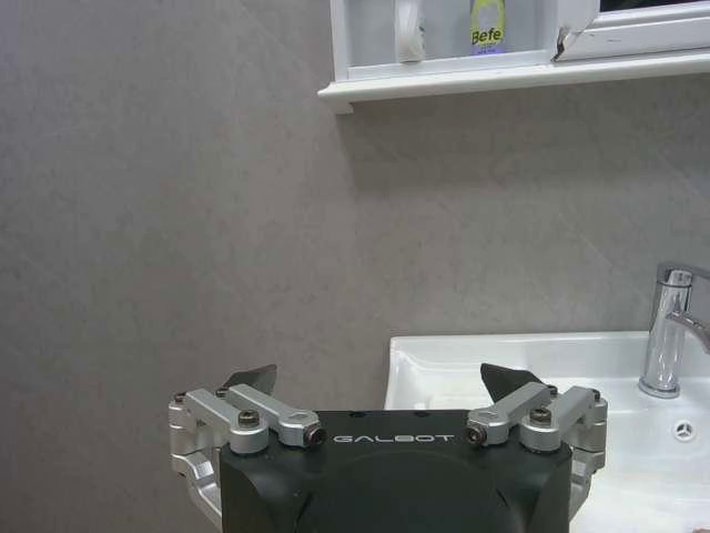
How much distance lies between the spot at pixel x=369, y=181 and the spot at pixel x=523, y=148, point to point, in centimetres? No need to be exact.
24 centimetres
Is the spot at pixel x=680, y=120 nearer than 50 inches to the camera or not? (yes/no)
yes
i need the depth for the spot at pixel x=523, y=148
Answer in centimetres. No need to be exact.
66 centimetres
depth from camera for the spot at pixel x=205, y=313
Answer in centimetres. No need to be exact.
78 centimetres
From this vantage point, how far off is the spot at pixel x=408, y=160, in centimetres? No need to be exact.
68 centimetres
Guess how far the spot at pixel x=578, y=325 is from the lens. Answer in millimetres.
703 millimetres
